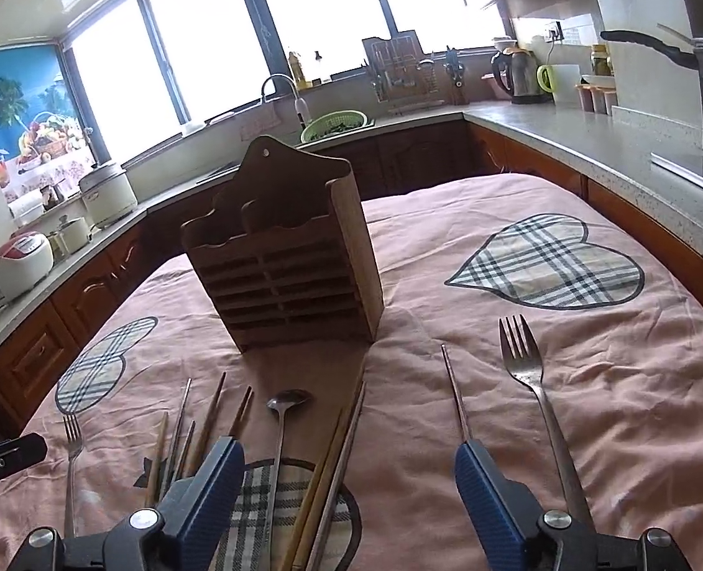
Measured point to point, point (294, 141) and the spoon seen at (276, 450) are 1.91 m apart.
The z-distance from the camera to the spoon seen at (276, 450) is 0.24 m.
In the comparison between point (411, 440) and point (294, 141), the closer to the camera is point (411, 440).
